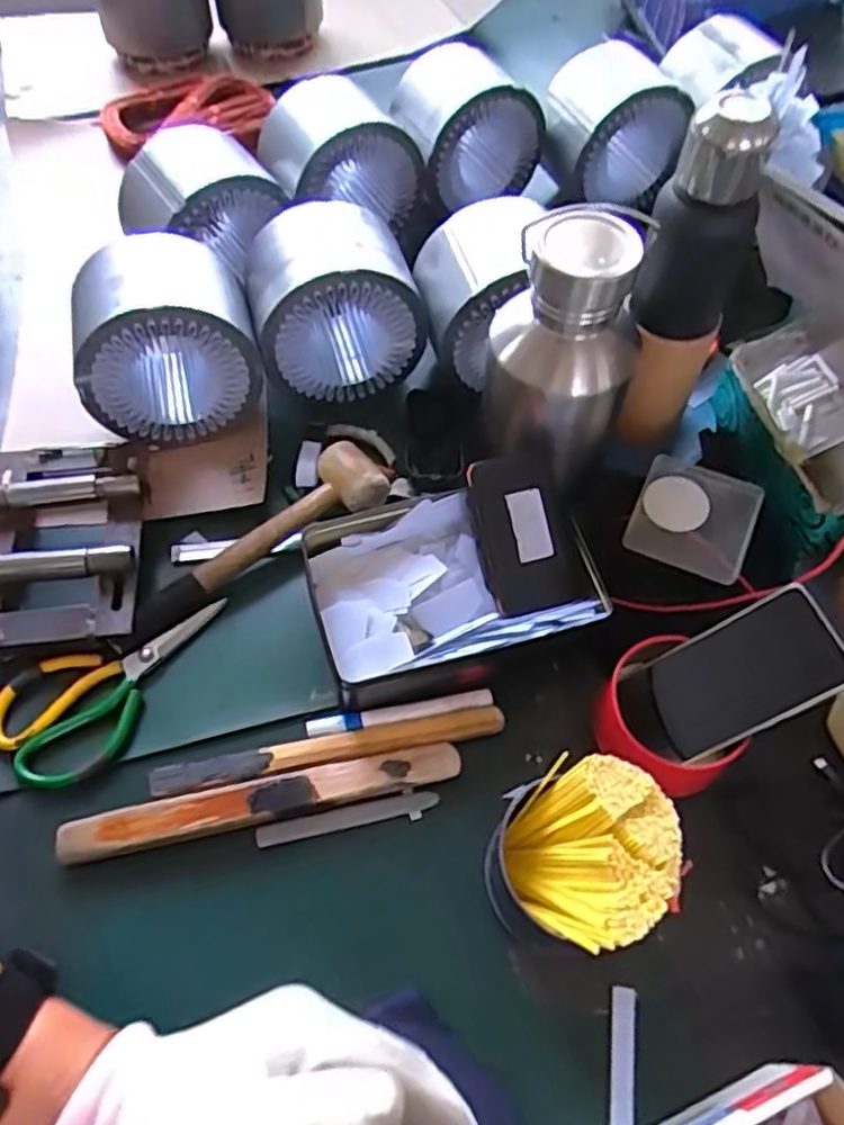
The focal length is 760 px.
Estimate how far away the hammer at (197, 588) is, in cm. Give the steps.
Edge pixels: (133, 627), (393, 472)
Physical size parallel to the image plane ≈ 25.5 cm
Apparent size = √((393 - 133)² + (627 - 472)²) = 303 px
Depth = focal length · physical size / apparent size = 760 · 25.5 / 303 = 64.0 cm
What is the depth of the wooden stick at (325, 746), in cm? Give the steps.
Edge pixels: (148, 784), (504, 716)
Physical size parallel to the image plane ≈ 26.6 cm
Apparent size = √((504 - 148)² + (784 - 716)²) = 362 px
Depth = focal length · physical size / apparent size = 760 · 26.6 / 362 = 55.8 cm
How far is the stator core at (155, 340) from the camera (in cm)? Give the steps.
Edge pixels: (163, 232), (163, 446)
Physical size parallel to the image plane ≈ 19.3 cm
Apparent size = 446 - 232 = 214 px
Depth = focal length · physical size / apparent size = 760 · 19.3 / 214 = 68.5 cm
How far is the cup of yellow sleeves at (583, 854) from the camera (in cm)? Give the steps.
Edge pixels: (594, 753), (594, 956)
Physical size parallel to the image plane ≈ 13.0 cm
Apparent size = 956 - 753 = 203 px
Depth = focal length · physical size / apparent size = 760 · 13.0 / 203 = 48.7 cm
